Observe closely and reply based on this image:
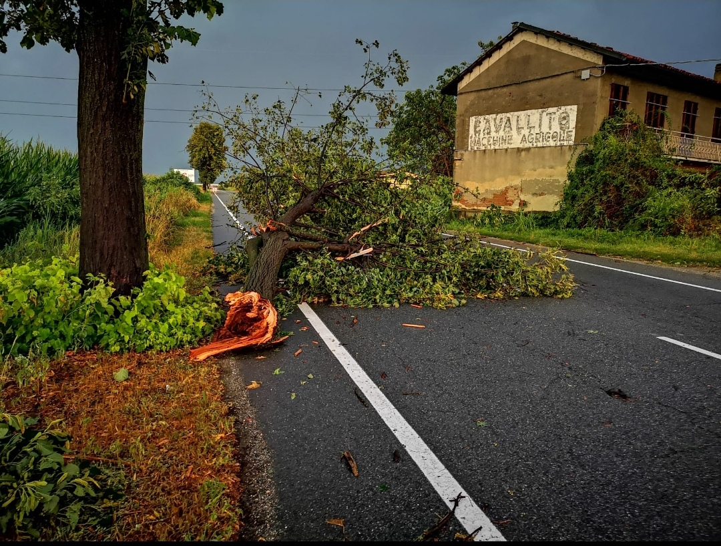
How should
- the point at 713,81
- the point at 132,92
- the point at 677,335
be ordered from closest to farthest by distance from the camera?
the point at 132,92 → the point at 677,335 → the point at 713,81

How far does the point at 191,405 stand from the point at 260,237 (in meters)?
4.12

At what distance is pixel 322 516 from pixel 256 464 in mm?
603

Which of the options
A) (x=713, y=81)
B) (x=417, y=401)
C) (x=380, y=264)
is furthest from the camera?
(x=713, y=81)

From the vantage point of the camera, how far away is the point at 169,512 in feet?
7.54

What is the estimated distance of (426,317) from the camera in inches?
237

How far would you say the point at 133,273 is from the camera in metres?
4.80

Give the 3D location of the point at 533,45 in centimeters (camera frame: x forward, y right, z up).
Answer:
(1984, 698, 918)

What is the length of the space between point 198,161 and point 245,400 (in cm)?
5426

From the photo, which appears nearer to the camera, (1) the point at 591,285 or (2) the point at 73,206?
(1) the point at 591,285

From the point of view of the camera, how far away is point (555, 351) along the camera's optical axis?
471 cm

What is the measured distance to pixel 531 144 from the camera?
20.2 m

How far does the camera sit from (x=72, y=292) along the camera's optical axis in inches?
165

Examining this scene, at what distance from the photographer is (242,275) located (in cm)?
786

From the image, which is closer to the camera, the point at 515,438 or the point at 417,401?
the point at 515,438

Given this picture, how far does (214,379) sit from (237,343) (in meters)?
0.77

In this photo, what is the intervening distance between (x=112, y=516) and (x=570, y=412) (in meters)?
2.86

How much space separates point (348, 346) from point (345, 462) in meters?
2.11

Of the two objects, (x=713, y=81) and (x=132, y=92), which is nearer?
(x=132, y=92)

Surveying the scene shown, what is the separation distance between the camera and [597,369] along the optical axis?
14.0 ft

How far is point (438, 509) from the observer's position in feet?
7.91

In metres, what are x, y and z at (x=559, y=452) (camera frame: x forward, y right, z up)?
(2.91, 1.18, -1.06)

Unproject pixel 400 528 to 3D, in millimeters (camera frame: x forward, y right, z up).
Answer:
(2279, 188, -1184)
